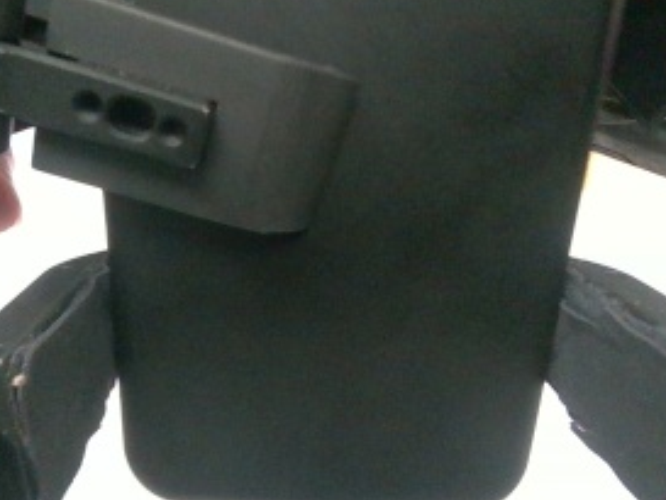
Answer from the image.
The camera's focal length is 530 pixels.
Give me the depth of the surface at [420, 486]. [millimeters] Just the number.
88
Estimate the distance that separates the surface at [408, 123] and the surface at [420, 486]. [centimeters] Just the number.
5.8
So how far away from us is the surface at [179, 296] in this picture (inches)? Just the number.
3.0
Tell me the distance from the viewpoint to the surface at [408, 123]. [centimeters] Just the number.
7.0
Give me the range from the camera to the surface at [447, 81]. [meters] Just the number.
0.069
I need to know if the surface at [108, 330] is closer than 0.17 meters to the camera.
yes
